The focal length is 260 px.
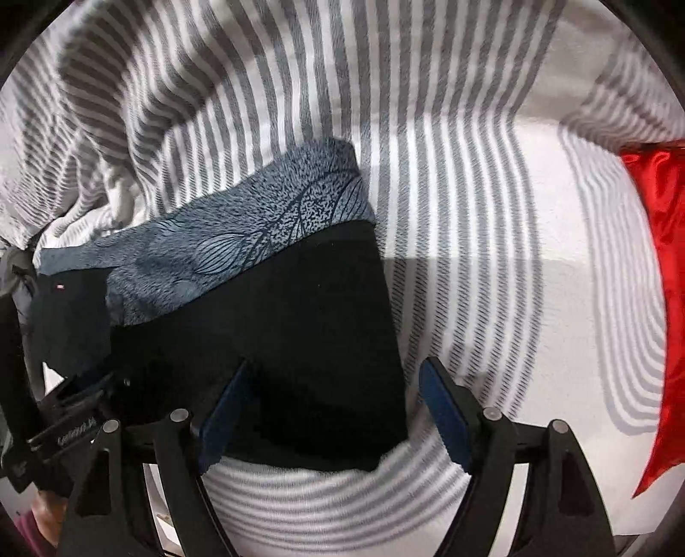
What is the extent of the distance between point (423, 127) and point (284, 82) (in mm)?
104

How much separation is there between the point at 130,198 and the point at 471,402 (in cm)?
35.8

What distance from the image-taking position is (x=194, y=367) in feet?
0.449

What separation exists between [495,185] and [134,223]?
35.5cm

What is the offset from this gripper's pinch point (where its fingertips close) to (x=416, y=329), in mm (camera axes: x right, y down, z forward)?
(48, -12, 31)

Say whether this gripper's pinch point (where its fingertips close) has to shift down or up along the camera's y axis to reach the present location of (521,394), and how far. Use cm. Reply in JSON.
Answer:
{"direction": "down", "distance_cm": 3.4}

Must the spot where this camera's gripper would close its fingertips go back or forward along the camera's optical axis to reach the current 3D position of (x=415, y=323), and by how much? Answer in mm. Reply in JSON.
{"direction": "forward", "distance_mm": 31}

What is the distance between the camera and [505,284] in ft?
0.481

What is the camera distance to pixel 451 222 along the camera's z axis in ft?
0.518

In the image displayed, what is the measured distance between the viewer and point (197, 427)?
0.222ft

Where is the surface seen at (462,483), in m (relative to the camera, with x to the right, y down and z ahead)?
(0.087, 0.135, 0.134)

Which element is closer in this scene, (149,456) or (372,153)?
(149,456)

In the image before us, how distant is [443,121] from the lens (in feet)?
0.511

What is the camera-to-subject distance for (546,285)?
0.455ft

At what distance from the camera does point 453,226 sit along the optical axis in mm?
158

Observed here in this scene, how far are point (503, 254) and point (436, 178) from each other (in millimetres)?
68

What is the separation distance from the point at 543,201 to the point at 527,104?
0.076 metres

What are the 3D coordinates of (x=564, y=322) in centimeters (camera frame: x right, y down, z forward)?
(15.6, 2.3, 13.3)

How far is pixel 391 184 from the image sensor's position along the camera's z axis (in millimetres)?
168

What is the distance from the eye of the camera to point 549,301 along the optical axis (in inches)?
5.41

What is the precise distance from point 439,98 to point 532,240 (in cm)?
11.6

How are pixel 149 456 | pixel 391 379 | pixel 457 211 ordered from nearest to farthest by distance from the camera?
pixel 149 456 → pixel 391 379 → pixel 457 211

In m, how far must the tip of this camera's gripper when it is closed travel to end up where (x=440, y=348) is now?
0.068

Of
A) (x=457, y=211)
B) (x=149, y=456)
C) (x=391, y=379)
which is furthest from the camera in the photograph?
(x=457, y=211)

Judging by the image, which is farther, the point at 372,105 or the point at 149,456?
the point at 372,105

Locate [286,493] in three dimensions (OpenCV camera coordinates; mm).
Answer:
(-40, 157, 157)
